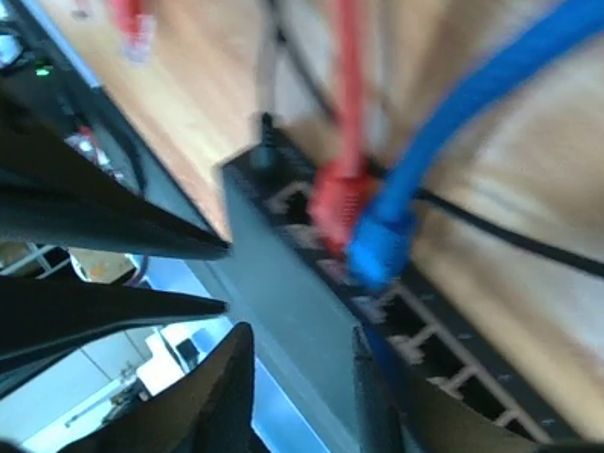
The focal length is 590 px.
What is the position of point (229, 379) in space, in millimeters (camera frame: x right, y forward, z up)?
(-13, 103, -27)

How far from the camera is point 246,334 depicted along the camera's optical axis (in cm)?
13.2

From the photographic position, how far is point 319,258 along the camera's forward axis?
16.7cm

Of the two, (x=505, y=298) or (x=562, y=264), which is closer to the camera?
(x=562, y=264)

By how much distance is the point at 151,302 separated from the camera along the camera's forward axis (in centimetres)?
15.0

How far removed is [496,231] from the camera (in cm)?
12.0

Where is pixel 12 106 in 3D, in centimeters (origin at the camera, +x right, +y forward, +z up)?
(-5.7, 11.9, 2.4)

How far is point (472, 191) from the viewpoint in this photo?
4.96 inches

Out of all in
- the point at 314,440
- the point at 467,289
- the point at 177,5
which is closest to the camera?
the point at 467,289

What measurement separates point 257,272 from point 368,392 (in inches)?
4.54

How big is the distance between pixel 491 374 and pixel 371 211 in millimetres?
54

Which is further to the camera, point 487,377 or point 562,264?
point 487,377

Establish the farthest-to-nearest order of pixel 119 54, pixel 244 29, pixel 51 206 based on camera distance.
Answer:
pixel 119 54 → pixel 244 29 → pixel 51 206

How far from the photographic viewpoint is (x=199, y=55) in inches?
8.47

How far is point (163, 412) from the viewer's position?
8.7 cm

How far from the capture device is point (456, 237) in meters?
0.14

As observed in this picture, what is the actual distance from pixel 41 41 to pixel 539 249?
432 millimetres

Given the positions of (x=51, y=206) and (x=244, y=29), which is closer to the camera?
(x=51, y=206)

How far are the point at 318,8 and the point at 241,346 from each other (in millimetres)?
78

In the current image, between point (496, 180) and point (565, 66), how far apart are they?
32mm

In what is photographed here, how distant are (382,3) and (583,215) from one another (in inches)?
2.18

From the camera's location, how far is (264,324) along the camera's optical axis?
0.25 meters

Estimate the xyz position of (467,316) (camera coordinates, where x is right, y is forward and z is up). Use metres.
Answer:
(0.045, 0.158, -0.024)
